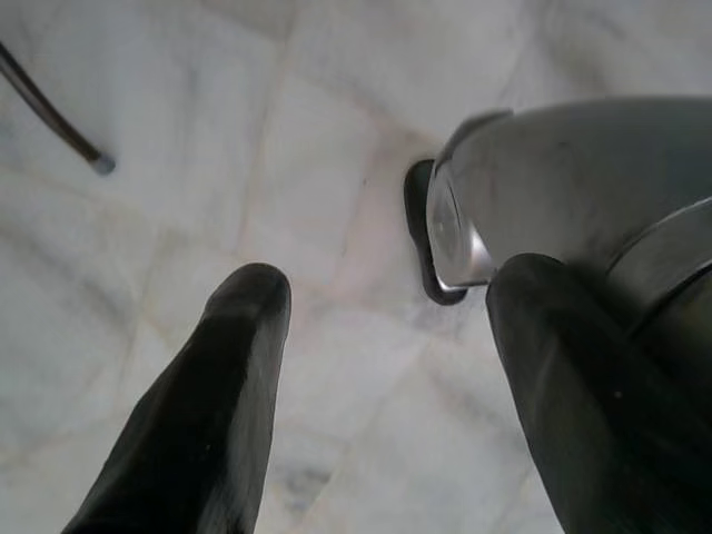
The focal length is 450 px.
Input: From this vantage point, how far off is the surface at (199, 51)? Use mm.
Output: 541 millimetres.
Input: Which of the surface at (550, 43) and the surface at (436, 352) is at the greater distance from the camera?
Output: The surface at (436, 352).
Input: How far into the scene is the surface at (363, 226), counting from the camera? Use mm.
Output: 590 millimetres.
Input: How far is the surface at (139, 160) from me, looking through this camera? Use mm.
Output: 577 millimetres.
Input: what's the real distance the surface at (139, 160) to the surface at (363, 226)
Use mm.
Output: 303 millimetres.
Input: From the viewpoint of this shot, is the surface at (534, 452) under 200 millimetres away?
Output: Yes.
